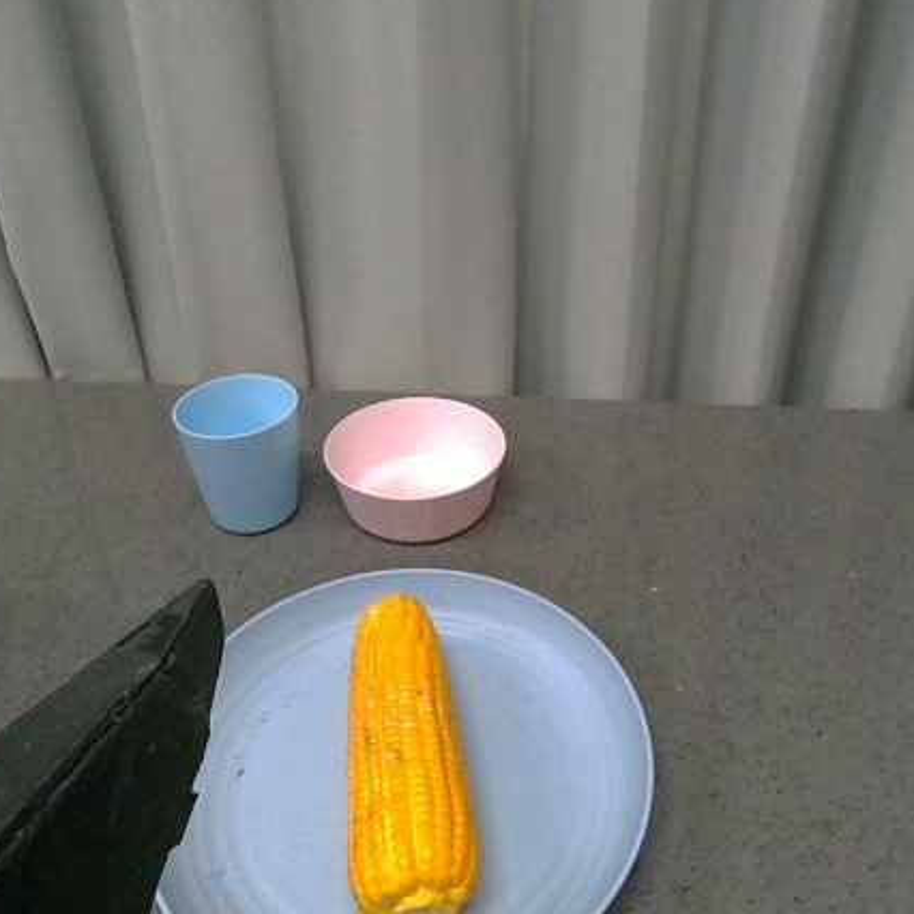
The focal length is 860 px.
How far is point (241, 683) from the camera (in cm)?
42.7
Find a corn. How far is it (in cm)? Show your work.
Position in the image: (406, 749)
Opposite edges: (348, 754), (464, 754)
Size in the image = 464 − 348 = 116 px
True size ≈ 4.9 cm
Distance = focal length × true size / size in the image = 860 × 4.9 / 116 = 36.3 cm
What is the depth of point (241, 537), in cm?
55.5
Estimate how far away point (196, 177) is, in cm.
61.0
